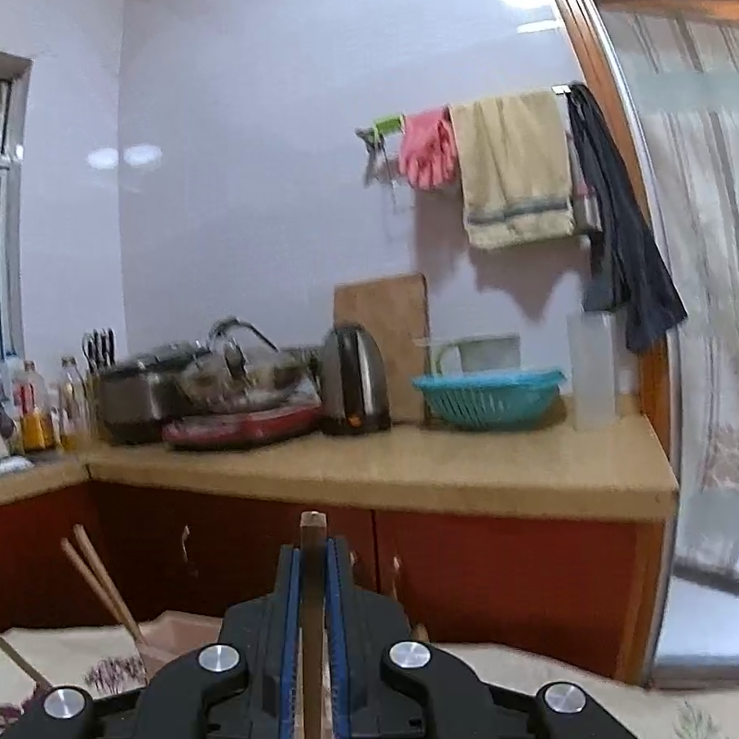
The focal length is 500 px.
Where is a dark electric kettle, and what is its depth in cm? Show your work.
Position in the image: (353, 380)
Opposite edges: (320, 380), (385, 377)
Size in the image = √((385 - 320)² + (380 - 377)²) = 65 px
True size ≈ 13.5 cm
Distance = focal length · true size / size in the image = 500 · 13.5 / 65 = 103.8 cm
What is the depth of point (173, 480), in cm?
90.2
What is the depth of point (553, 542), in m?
0.554
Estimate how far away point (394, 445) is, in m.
0.880
